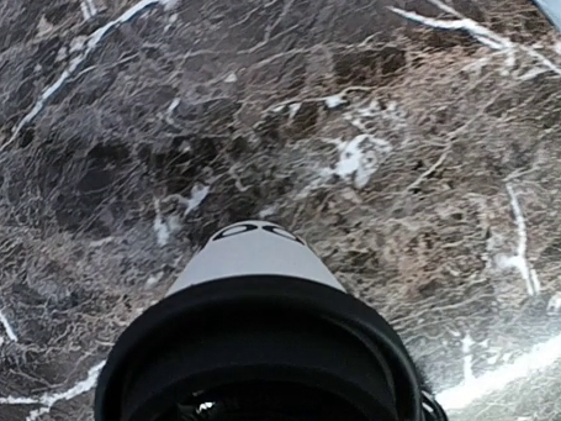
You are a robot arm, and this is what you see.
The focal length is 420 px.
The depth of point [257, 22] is 23.2 centimeters.
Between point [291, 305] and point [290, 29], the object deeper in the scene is point [290, 29].
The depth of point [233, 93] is 23.6 centimeters.
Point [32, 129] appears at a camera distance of 24.6 centimeters.
